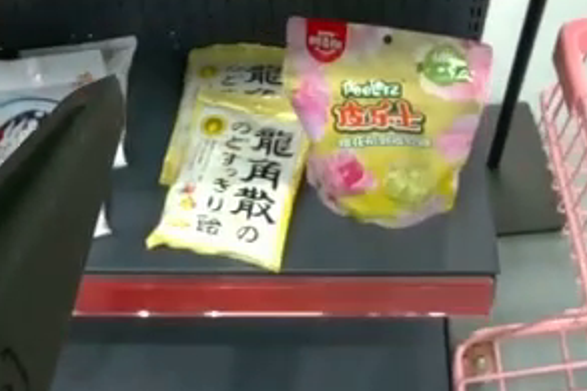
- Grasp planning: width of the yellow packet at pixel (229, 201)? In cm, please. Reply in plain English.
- I'd put it at 11.8cm.
